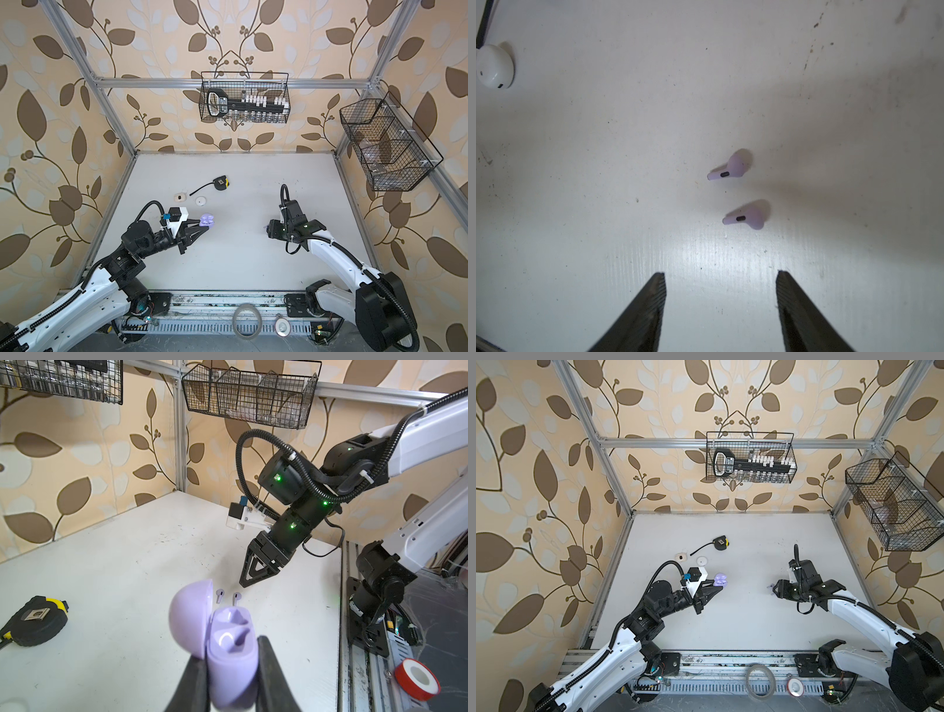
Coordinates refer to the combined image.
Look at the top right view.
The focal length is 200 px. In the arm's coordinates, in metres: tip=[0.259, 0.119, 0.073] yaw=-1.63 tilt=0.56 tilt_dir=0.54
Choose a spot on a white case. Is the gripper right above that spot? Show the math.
White case: pixel (495, 69)
Spot straight below the gripper: (746, 238)
Offset right in the picture ≈ -0.310 m
Offset up in the picture ≈ 0.165 m
Picture right, in the arm's axes = (cos(yaw), sin(yaw)) = (cos(-1.63), sin(-1.63)) = (-0.059, -0.998)
Picture up, in the arm's axes = (-sin(yaw), cos(yaw)) = (0.998, -0.059)
Move = offset right * picture right + offset up * picture up = -0.310 * (-0.059, -0.998) + 0.165 * (0.998, -0.059) = (0.183, 0.300) m
Goal = tip + move = (0.259, 0.119) + (0.183, 0.300) = (0.442, 0.419) m
Distance to move = sqrt(0.183^2 + 0.300^2) = 0.351 m
Lined up (within 0.02 m)? 0.351 >= 0.02, so no
